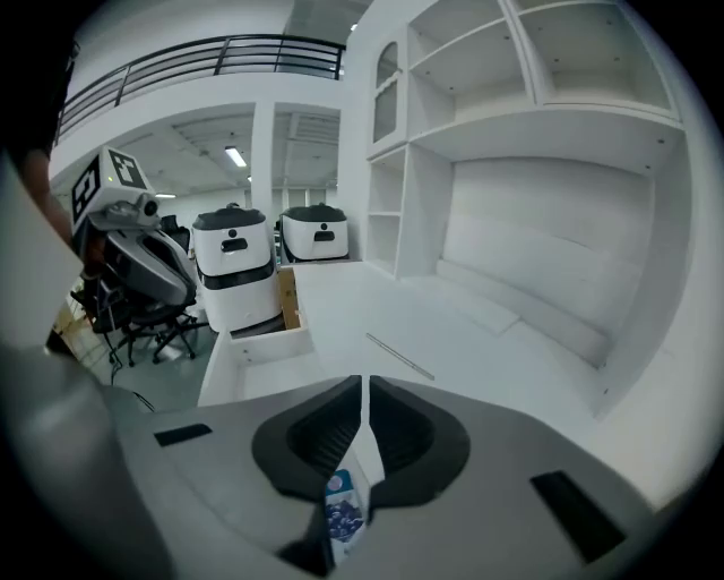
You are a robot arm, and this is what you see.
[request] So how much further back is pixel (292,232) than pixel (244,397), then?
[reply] Estimated 92.1 cm.
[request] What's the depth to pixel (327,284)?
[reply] 58.6 cm from the camera.
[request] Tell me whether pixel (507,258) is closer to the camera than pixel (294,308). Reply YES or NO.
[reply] YES
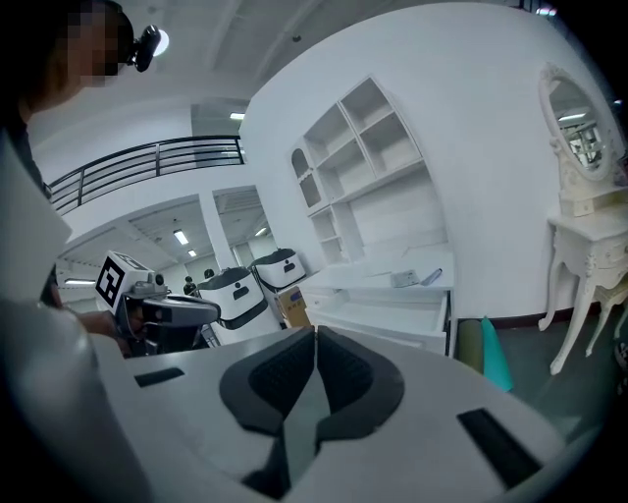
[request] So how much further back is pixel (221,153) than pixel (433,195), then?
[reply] Estimated 156.6 cm.
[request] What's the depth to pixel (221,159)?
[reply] 231.7 cm from the camera.
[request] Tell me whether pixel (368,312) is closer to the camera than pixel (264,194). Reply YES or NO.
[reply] YES
